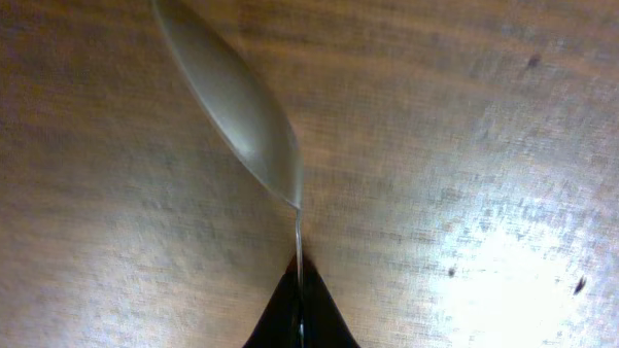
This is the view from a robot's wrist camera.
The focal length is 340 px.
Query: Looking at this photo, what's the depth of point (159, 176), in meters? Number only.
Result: 0.081
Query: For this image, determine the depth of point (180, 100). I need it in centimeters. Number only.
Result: 7.3
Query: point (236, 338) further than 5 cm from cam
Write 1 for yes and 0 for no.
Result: 1
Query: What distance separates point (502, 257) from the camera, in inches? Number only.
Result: 3.6
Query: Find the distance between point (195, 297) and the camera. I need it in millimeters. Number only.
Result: 100
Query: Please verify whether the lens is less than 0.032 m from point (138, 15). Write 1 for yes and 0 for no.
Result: 0
